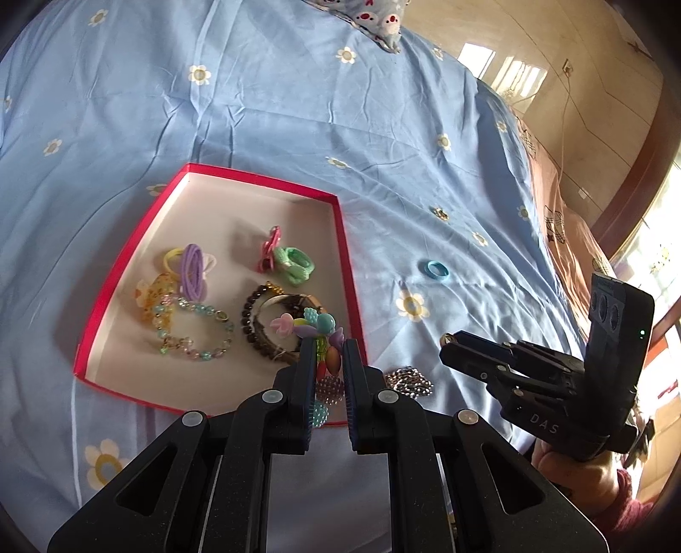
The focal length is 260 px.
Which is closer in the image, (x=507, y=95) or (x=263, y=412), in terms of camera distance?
(x=263, y=412)

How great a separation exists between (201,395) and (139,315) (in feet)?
0.273

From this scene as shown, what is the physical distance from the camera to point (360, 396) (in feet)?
0.265

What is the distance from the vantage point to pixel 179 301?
17.7 centimetres

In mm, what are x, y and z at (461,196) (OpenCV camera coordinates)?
(345, -215, 595)

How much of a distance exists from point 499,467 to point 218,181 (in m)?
0.369

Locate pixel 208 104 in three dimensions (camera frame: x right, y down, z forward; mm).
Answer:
(-218, -320, 364)

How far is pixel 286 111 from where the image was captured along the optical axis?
1.449ft

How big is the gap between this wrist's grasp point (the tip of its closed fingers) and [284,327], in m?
0.025

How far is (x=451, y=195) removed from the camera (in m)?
0.573

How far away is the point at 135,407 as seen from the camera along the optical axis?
0.130m

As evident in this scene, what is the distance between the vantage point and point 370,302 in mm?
271

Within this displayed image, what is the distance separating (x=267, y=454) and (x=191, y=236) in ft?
0.789

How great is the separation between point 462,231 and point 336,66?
0.450 metres

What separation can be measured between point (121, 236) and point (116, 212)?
0.042m

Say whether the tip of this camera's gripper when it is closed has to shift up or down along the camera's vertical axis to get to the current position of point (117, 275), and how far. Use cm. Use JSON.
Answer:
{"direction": "up", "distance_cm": 3.8}

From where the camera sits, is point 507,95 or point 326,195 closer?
point 326,195

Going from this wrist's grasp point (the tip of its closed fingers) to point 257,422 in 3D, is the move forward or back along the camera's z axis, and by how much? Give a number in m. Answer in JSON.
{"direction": "back", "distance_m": 0.065}

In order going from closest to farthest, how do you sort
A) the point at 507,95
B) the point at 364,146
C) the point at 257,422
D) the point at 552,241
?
the point at 257,422, the point at 364,146, the point at 552,241, the point at 507,95

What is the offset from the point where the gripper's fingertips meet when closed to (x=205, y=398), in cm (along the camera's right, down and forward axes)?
(-8.6, 4.9, 2.5)

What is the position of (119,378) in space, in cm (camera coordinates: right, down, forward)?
(-15.0, 7.1, 13.5)

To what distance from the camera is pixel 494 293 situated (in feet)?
1.224

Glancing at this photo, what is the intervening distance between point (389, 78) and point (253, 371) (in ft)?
2.160

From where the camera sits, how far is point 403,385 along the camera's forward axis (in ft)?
0.691

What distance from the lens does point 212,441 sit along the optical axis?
0.063 m

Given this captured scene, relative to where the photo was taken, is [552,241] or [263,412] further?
[552,241]

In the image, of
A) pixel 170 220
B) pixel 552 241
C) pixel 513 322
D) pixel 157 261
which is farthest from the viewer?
pixel 552 241
